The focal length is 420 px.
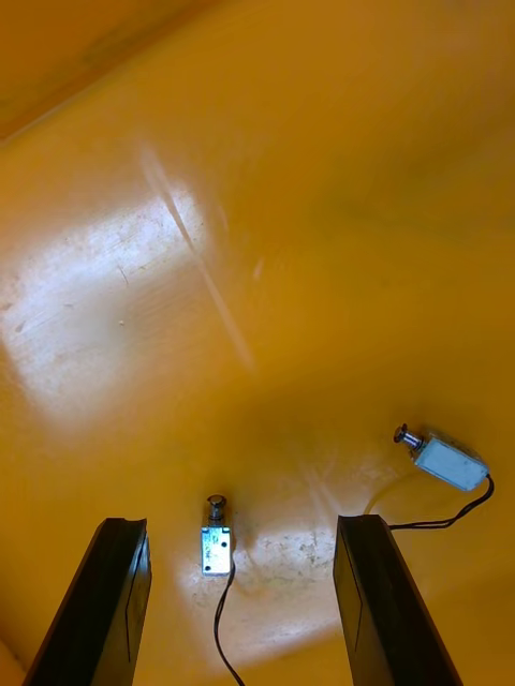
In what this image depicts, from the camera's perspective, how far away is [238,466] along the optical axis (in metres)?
0.151

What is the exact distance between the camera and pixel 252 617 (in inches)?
6.47

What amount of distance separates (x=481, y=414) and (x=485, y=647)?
97 millimetres

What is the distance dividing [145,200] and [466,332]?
111 millimetres

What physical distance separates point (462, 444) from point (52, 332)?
14.6cm

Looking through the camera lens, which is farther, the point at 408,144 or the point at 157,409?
the point at 157,409

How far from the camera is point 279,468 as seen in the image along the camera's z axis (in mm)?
150

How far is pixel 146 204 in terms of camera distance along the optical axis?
0.438ft

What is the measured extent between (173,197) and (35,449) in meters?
0.104

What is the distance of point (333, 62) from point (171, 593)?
0.194 meters

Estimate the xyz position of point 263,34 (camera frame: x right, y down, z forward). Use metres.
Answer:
(0.005, -0.086, 0.121)

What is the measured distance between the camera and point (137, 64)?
0.125 m

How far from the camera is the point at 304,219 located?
131mm

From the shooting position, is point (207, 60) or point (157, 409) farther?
point (157, 409)

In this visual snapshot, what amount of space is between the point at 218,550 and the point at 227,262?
0.099 m

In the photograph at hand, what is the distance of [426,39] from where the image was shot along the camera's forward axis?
0.387 feet

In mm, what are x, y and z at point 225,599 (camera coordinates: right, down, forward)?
(-8, 105, 163)

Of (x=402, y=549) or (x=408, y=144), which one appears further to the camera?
(x=402, y=549)

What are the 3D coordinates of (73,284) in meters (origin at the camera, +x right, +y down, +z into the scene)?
(-0.058, -0.016, 0.141)

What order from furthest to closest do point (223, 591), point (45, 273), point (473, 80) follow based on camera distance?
point (223, 591) > point (45, 273) > point (473, 80)

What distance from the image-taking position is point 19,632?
0.174 m

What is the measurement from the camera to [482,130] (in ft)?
0.400

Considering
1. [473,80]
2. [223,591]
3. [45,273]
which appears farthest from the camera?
[223,591]
